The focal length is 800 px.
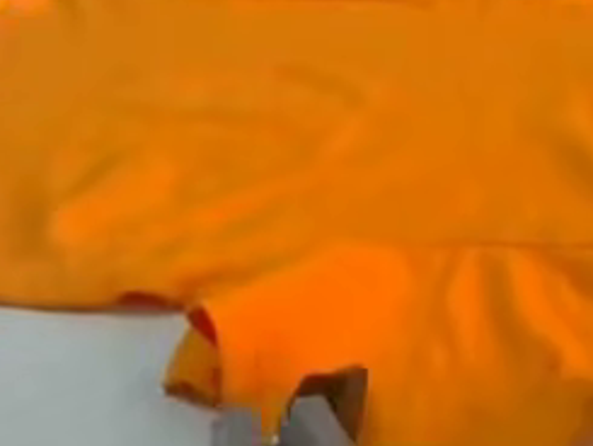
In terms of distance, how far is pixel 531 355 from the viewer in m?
0.240

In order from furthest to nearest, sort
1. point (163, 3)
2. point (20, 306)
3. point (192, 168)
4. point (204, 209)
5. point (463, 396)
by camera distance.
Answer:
point (163, 3) > point (192, 168) > point (204, 209) > point (20, 306) > point (463, 396)

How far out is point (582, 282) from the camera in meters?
0.264

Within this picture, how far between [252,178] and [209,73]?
0.138 meters

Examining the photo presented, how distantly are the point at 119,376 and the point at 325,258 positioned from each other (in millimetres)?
74

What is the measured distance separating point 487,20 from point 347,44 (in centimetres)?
9.9

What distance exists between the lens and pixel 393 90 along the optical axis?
438mm

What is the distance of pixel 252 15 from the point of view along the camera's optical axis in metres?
0.578

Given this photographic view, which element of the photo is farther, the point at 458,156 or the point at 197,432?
the point at 458,156

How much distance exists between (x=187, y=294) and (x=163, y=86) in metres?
0.211

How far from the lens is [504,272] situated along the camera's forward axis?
27.2cm

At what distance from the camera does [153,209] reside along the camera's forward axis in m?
0.350

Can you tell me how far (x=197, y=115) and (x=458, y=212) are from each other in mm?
168

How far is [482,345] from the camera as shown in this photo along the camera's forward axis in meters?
0.248

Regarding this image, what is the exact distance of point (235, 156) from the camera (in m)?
0.388

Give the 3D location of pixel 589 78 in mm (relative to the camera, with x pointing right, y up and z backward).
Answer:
(164, 81, -428)

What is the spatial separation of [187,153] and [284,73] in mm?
105

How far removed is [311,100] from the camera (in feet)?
1.437

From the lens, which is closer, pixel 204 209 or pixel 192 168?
pixel 204 209

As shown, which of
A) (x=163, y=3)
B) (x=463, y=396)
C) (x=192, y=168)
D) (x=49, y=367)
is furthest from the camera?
(x=163, y=3)

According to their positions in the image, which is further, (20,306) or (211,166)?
(211,166)

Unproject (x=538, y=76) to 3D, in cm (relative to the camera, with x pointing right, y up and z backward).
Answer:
(13.6, 8.3, -43.6)

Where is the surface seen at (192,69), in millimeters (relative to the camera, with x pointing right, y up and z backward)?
(-59, 91, -494)
